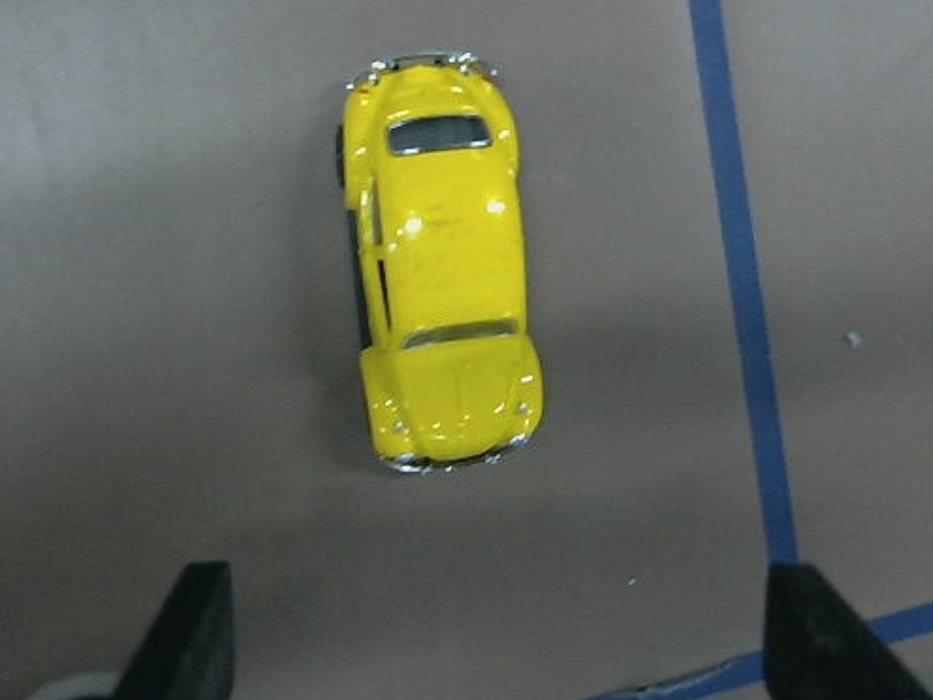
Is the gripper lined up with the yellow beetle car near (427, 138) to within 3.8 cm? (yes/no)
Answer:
No
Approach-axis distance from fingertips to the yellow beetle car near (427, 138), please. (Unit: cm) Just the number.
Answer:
6.8
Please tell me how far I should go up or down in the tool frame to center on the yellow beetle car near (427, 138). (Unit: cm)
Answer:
up by 8.5
